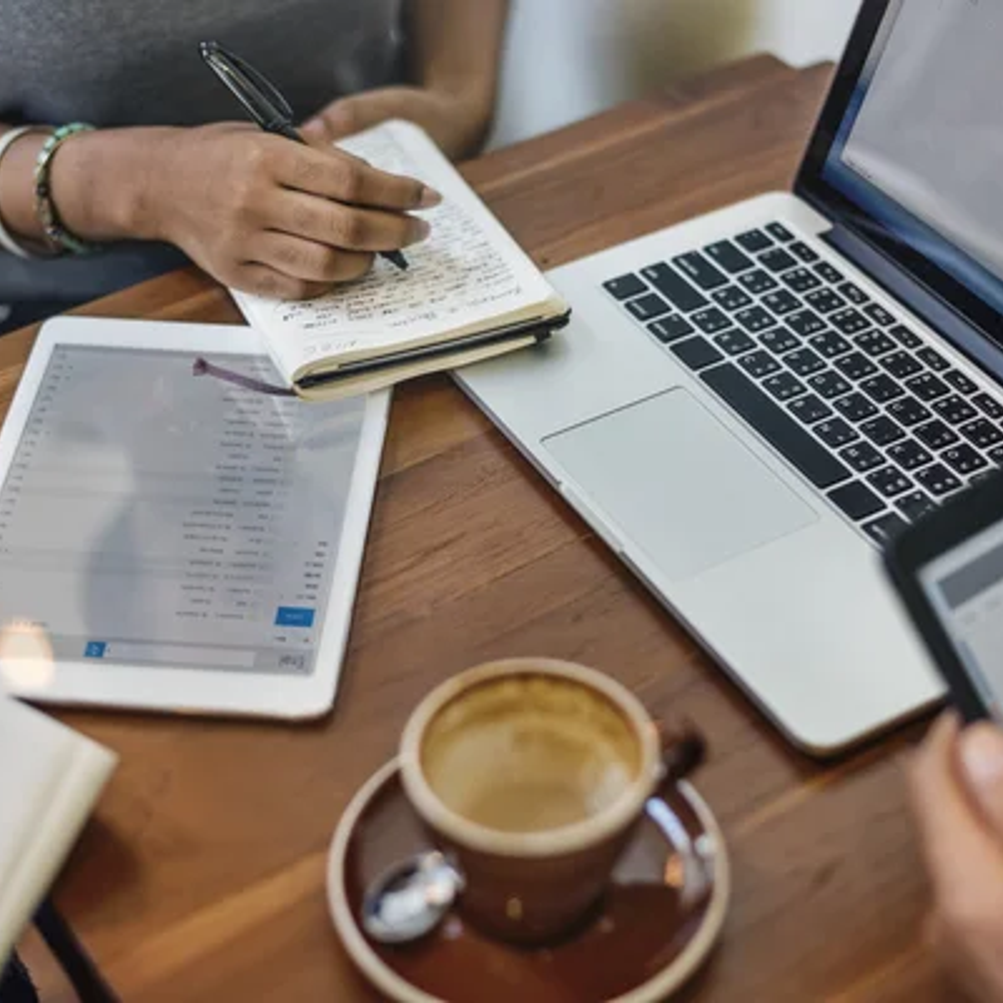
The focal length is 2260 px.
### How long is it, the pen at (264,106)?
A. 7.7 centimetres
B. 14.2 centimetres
B

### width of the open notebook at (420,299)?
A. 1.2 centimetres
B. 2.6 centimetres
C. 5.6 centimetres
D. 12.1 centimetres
D

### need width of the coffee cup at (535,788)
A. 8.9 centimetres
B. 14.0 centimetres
A

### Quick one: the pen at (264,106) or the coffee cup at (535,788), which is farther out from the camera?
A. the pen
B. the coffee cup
A

